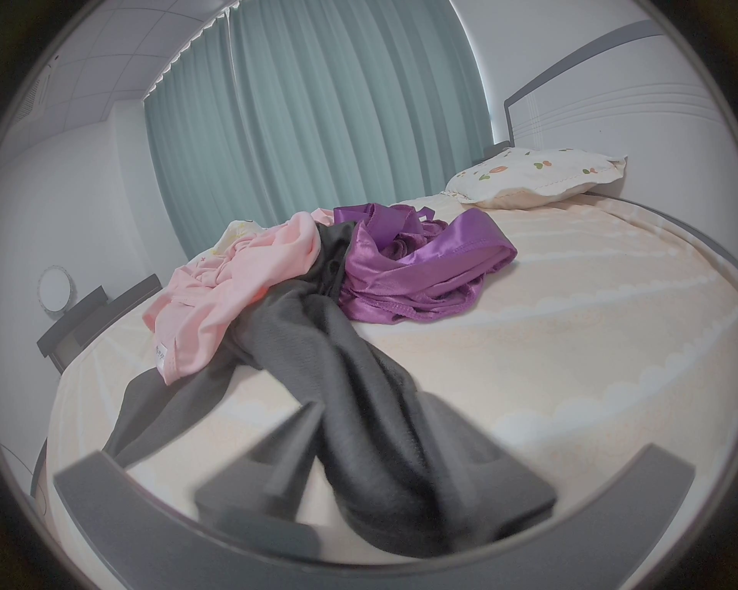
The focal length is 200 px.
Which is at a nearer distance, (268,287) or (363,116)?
(268,287)

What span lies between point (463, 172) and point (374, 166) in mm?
690

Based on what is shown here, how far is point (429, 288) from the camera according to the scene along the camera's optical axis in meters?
0.135

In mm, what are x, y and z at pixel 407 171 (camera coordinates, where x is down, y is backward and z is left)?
(-827, -1195, -262)

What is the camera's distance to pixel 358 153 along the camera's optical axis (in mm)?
1182

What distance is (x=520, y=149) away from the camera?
575mm

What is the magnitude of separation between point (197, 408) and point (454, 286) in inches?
7.81

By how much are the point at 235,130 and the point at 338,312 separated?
2.056 metres

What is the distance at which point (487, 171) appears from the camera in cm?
42.0

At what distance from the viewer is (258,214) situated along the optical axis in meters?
1.555

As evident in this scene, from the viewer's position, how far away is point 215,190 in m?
1.490

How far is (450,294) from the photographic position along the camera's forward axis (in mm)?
138

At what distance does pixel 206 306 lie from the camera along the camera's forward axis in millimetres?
126

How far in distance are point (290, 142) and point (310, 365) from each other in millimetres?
1701

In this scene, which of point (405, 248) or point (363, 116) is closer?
point (405, 248)

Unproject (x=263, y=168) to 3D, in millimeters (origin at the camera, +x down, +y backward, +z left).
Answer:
(-1026, -1325, 845)

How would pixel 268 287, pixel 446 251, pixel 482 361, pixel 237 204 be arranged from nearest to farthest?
pixel 482 361, pixel 268 287, pixel 446 251, pixel 237 204

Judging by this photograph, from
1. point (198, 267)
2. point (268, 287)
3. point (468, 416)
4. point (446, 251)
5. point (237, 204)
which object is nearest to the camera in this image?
point (468, 416)

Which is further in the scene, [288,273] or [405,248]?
[405,248]

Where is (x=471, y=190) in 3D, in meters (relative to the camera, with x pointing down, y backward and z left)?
(-0.274, -0.451, -0.270)

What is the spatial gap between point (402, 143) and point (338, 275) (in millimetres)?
1383

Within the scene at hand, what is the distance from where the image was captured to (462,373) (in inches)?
3.67

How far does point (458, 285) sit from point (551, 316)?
6.9cm
